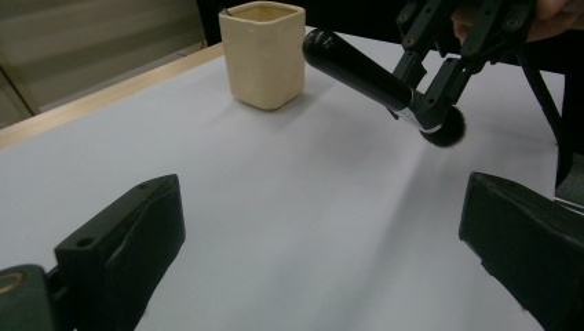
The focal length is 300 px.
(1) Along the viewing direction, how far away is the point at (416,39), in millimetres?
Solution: 199
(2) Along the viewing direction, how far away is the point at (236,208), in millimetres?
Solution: 260
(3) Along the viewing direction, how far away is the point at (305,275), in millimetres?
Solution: 213
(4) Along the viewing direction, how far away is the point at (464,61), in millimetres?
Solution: 175
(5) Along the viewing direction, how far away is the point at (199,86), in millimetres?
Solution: 436
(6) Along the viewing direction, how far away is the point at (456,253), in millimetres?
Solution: 225
